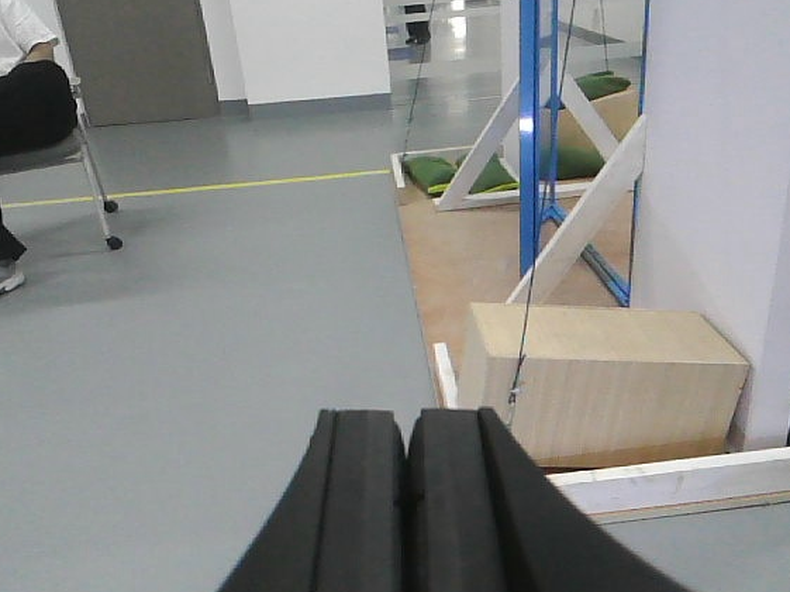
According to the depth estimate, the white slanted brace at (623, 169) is 5.6 feet from the camera.
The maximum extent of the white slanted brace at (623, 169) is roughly 1.5 feet.
